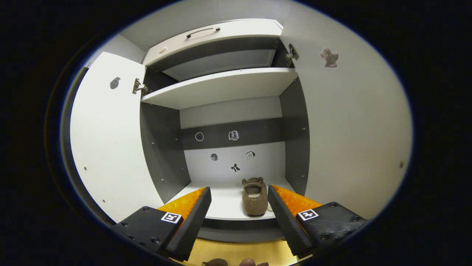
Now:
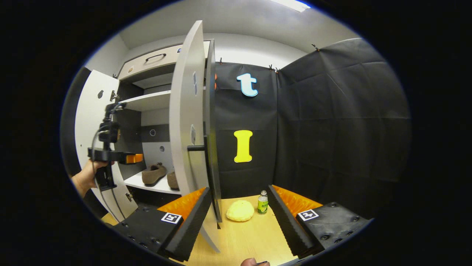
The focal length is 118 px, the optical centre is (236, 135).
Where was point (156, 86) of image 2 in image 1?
[197, 76]
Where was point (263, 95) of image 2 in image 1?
hidden
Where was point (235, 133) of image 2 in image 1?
hidden
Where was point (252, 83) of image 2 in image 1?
hidden
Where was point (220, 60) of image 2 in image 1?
hidden
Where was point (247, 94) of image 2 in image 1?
hidden
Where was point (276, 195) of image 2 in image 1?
on the gripper
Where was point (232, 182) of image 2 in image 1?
hidden
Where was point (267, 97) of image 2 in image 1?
hidden
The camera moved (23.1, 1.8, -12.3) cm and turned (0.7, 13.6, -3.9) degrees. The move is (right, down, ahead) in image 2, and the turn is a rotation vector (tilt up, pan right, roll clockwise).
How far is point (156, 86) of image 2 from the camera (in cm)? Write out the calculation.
In image 1: (197, 76)
Lens distortion: too large to triangulate
Depth ≈ 57.1 cm
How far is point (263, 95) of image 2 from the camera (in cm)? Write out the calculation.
In image 1: hidden, so can't triangulate
Depth ≈ 104.4 cm
